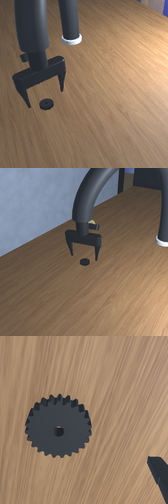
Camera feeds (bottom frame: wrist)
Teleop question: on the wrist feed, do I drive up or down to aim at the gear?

up

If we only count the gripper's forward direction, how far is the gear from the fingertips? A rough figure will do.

around 0.02 m

